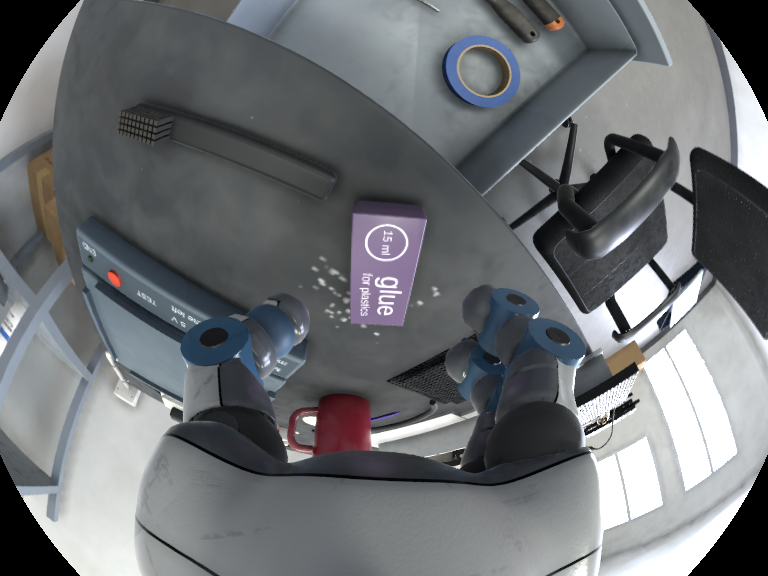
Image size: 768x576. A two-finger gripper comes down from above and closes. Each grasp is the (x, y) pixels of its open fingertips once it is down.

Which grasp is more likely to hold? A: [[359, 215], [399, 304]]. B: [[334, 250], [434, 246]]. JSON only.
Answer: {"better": "B", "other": "too_narrow"}

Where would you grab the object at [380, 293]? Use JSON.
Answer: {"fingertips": [[336, 262], [427, 268]]}

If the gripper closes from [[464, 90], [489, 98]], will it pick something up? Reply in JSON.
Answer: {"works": false, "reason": "too_narrow"}

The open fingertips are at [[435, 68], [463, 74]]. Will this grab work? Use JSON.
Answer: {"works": true}

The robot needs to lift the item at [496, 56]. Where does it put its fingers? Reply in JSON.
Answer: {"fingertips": [[465, 31], [474, 56]]}

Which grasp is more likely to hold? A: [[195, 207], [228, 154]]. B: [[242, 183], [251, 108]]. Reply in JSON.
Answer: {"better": "B", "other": "finger_hits_object"}

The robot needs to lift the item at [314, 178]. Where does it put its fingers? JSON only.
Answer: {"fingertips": [[214, 168], [232, 106]]}

